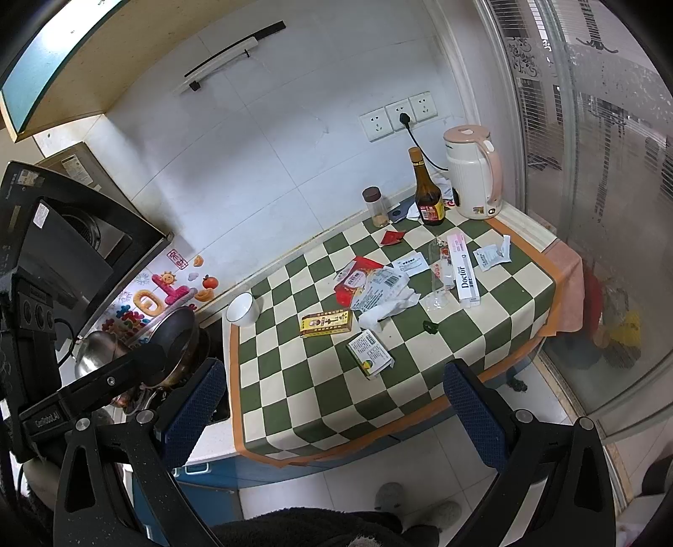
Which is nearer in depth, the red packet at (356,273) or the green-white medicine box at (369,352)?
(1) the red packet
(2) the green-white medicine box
(2)
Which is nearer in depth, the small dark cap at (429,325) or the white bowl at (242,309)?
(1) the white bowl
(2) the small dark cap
(2)
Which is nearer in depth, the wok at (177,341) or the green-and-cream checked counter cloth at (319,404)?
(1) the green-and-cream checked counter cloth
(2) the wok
(1)
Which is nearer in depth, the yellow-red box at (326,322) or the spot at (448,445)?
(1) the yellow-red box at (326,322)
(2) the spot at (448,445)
(1)
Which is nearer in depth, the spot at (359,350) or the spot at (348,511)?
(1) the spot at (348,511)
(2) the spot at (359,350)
(2)
